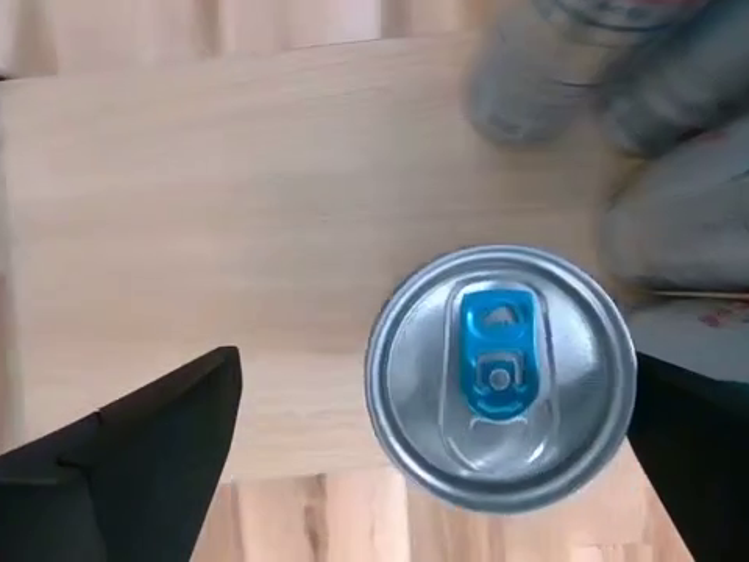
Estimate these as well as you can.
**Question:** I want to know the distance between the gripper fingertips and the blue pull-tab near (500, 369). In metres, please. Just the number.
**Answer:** 0.02

